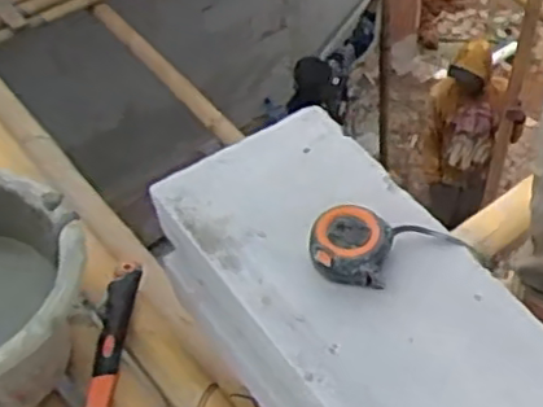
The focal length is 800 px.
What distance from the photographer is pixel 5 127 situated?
1.187 meters

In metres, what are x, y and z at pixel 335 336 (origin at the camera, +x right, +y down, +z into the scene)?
(0.056, 0.115, 0.690)

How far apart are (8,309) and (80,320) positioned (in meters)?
0.074

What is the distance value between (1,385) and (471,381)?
39.4 centimetres

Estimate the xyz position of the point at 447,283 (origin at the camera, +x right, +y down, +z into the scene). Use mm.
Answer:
(160, 72, 711)

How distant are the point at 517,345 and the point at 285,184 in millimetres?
273

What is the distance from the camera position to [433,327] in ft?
2.252

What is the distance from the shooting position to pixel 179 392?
896mm

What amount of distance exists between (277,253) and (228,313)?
83 millimetres

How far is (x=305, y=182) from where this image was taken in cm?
79.5

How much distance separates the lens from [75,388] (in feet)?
2.879

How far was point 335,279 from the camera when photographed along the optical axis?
0.691 metres

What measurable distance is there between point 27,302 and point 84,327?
7.5 cm

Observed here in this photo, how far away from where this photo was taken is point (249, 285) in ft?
2.408

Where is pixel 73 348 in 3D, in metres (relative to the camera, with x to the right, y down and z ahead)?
(-0.199, 0.151, 0.876)

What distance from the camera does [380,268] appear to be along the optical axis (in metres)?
0.700

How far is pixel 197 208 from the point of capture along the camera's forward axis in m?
0.785
